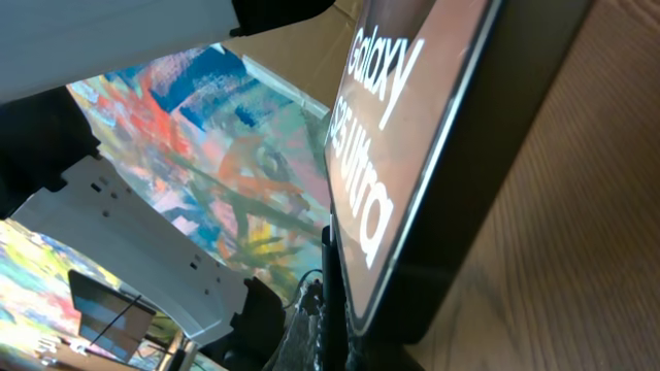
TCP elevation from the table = 190 mm
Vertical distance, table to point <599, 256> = 0 mm
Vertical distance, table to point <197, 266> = 214 mm
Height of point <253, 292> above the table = 149 mm
